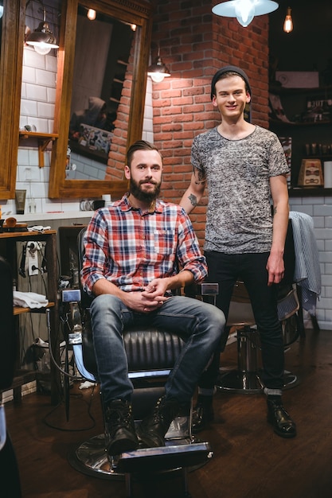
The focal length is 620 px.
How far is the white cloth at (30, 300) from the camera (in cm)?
339.8
